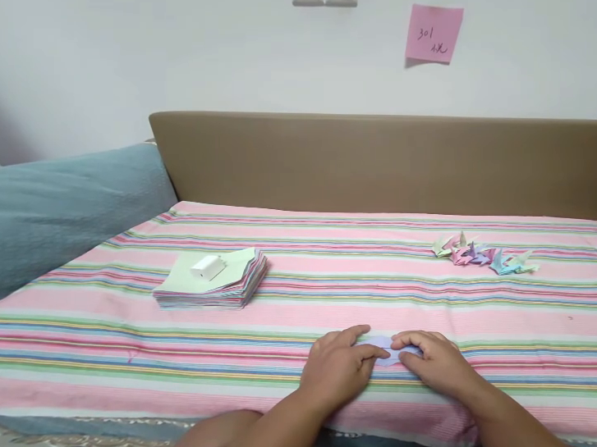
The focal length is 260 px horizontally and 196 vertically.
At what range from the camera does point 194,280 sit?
0.483m

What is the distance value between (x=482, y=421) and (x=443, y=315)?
0.638 feet

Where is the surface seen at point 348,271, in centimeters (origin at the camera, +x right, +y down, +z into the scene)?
(10.4, 13.3, 53.6)

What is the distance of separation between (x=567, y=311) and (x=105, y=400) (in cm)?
69.7

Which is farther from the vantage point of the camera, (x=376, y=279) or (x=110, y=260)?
(x=110, y=260)

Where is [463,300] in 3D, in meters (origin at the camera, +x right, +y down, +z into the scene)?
(0.294, 0.184, 0.401)

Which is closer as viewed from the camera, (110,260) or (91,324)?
(91,324)

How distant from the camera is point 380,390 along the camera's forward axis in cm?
28.5

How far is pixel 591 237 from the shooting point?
0.555m

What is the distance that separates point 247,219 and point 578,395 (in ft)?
2.642

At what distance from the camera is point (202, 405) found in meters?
0.341

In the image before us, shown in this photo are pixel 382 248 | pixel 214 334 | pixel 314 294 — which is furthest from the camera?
pixel 382 248

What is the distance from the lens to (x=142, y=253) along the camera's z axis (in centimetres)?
70.2

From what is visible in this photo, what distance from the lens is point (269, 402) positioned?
31.4 centimetres

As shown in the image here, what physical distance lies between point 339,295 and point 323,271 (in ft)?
0.313

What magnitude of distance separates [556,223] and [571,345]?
604 millimetres

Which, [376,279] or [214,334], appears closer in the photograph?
[214,334]

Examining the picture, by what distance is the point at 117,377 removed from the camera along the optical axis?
38.1 cm

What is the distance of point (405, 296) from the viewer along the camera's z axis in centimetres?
42.9

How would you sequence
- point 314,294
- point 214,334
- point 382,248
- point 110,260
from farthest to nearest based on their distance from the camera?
point 110,260 > point 382,248 > point 314,294 > point 214,334

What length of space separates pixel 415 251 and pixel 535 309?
0.292 meters

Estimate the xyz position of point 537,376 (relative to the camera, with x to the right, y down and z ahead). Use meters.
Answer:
(0.303, 0.261, 0.249)

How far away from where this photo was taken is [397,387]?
0.283 m
